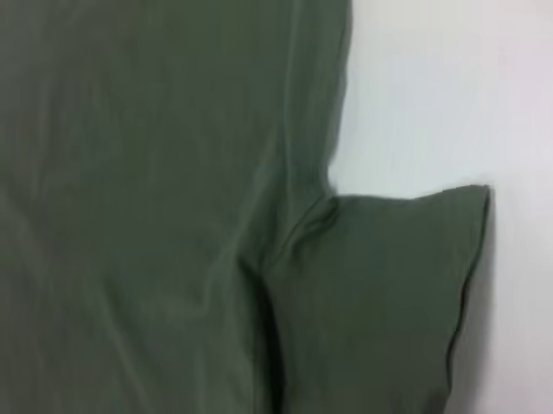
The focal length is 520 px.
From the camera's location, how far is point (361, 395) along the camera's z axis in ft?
0.774

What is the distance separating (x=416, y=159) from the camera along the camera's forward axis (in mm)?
259

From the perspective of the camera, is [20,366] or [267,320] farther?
[20,366]

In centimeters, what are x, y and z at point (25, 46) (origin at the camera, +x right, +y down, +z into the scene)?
(-22.8, -14.5, 47.1)

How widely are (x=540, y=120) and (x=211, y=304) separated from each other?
0.185 meters

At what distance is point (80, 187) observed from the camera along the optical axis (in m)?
0.370

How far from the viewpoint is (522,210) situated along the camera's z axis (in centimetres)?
22.9

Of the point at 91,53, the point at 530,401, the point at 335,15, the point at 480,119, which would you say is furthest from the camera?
the point at 91,53

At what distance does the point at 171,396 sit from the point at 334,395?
9.2 cm

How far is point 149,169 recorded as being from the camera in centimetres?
34.4

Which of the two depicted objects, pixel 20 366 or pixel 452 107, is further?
pixel 20 366

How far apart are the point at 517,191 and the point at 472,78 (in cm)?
6.2

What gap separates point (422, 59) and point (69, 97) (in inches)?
10.87

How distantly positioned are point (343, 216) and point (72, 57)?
285 mm

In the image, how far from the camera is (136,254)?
324mm

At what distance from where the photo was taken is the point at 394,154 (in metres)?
0.265

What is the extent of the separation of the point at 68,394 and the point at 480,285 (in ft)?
0.797

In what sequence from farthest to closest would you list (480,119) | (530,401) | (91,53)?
(91,53), (480,119), (530,401)

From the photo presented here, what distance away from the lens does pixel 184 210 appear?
1.044ft

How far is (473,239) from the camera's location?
0.764 ft

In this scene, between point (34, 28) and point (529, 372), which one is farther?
point (34, 28)

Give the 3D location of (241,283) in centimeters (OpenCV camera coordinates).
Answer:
(-2.1, 4.0, 27.6)

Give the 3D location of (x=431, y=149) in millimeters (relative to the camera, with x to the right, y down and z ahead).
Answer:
(73, -29, 256)
